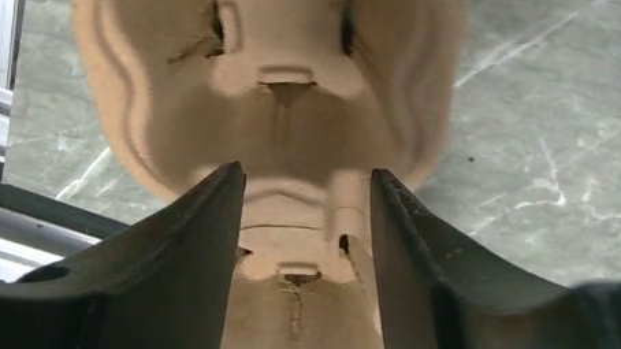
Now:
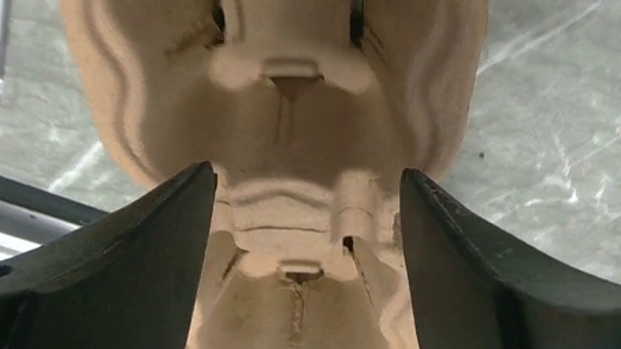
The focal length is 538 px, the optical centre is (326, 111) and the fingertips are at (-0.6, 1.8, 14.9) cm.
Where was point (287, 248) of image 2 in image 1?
[284, 246]
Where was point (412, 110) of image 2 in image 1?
[398, 112]
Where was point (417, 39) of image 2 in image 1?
[401, 45]
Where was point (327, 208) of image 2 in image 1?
[321, 206]
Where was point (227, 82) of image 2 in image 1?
[227, 89]
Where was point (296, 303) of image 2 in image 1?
[294, 304]
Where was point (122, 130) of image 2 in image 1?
[129, 134]
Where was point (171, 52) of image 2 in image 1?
[174, 61]
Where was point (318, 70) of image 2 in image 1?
[311, 77]
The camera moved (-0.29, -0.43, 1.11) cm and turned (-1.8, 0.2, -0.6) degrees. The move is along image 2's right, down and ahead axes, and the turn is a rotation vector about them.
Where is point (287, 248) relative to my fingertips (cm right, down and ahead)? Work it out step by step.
Same point in image 1: (284, 246)
Lens distortion: small
Without the rotation = (284, 246) rotated by (1.8, -0.2, 0.6) degrees = (281, 228)
Shift in y = 228 - 248 = -20 px
Pixels from centre = 228 - 111 = 117 px
Depth = (focal length · move down - pixels from centre · move ahead) / shift = (538 · (-0.43) - 117 · 1.11) / (-20) = (-231.34 - 129.87) / (-20) = -361.21 / (-20) = 18.1 cm
Right of the camera = (x - centre x) · depth / focal length = (287 - 326) · 18.1 / 538 = -1.3 cm
Down from the camera = (y - centre y) · depth / focal length = (248 - 111) · 18.1 / 538 = 4.6 cm
Offset = (right, down, depth) - fingertips = (-1.3, 4.6, 18.1) - (-0.6, 1.8, 14.9) = (-0.7, 2.8, 3.2) cm
If I closed now, would that point be between the fingertips? no
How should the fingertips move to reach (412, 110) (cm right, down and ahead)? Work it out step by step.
Same point in image 1: (398, 112)
Lens distortion: small
Without the rotation = (398, 112) rotated by (1.8, -0.2, 0.6) degrees = (396, 96)
Shift in x = 396 - 412 = -16 px
Pixels from centre = 396 - 326 = 70 px
Depth = (focal length · move right - pixels from centre · move ahead) / shift = (538 · (-0.29) - 70 · 1.11) / (-16) = (-156.02 - 77.7) / (-16) = -233.72 / (-16) = 14.6 cm
Right of the camera = (x - centre x) · depth / focal length = (412 - 326) · 14.6 / 538 = 2.3 cm
Down from the camera = (y - centre y) · depth / focal length = (110 - 111) · 14.6 / 538 = 0.0 cm
Offset = (right, down, depth) - fingertips = (2.3, 0.0, 14.6) - (-0.6, 1.8, 14.9) = (2.9, -1.8, -0.3) cm
If I closed now, would that point be between the fingertips? maybe
